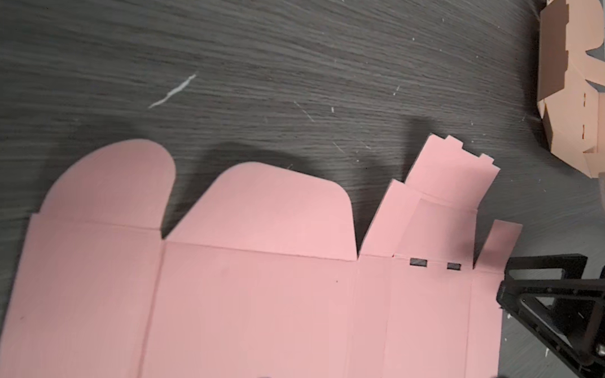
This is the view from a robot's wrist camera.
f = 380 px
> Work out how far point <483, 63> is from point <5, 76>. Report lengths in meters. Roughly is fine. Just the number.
0.31
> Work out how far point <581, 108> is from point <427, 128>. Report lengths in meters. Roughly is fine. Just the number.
0.36
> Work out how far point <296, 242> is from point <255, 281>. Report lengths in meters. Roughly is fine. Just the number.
0.03
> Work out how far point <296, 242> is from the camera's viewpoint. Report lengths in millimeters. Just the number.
202
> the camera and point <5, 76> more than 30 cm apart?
nope
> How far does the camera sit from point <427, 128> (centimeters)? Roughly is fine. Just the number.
27
